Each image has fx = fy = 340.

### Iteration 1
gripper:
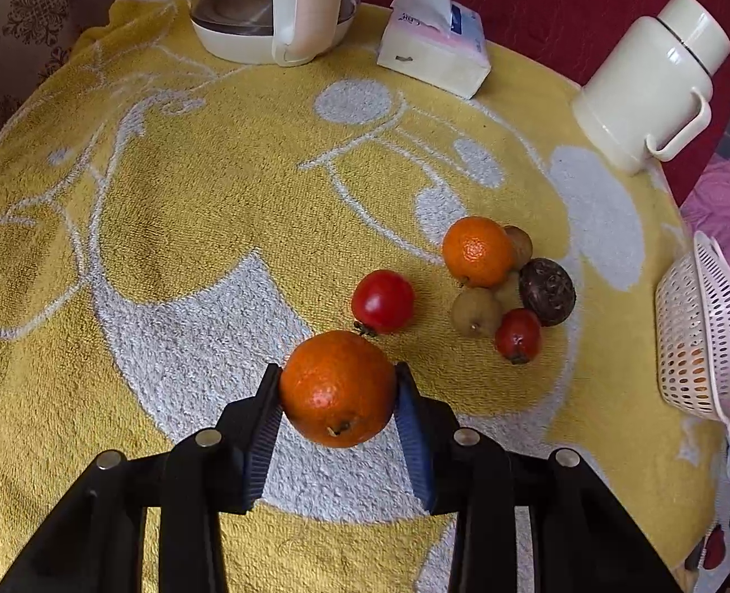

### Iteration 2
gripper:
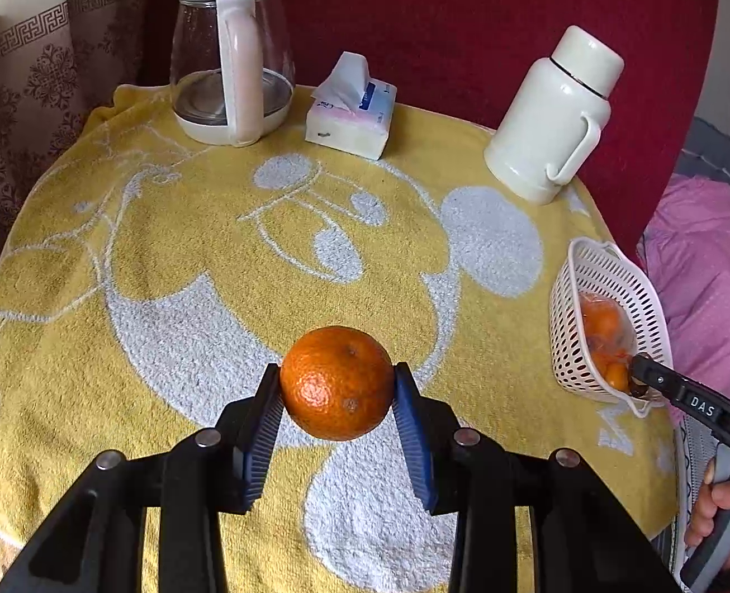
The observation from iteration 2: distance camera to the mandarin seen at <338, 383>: 10 centimetres
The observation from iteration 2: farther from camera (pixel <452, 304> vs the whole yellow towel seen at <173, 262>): Pixel <452, 304>
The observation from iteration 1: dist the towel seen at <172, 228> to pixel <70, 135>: 13 centimetres
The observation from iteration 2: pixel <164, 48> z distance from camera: 64 centimetres
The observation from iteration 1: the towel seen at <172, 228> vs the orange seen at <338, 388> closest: The orange
